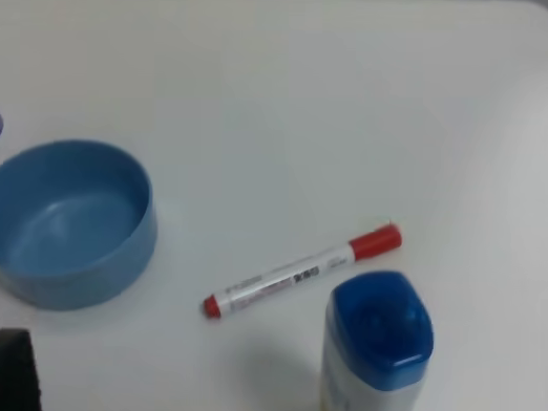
1. Find the depth of point (38, 409). Answer in a sentence.
From where the picture was taken, point (38, 409) is about 4.6 in away.
2. Locate the blue bowl and estimate the distance from the camera (inches). Write "can't see it" for anything that's not in the picture.
(59, 220), 17.5 in
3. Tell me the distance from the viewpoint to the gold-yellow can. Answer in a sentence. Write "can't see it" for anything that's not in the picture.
can't see it
4. Which is the far one, point (385, 138) or point (137, 382)? Answer in a sentence.
Of the two, point (385, 138) and point (137, 382), the farther is point (385, 138).
